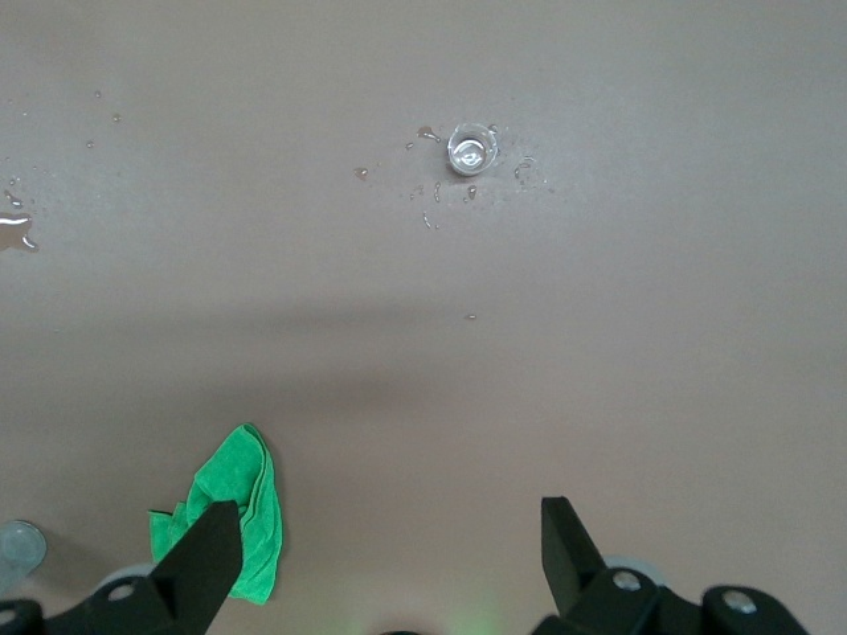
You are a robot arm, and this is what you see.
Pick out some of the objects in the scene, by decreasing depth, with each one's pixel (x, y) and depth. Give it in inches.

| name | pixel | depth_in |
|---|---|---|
| green cloth | [241, 470] | 25.1 |
| clear glass cup | [471, 148] | 23.1 |

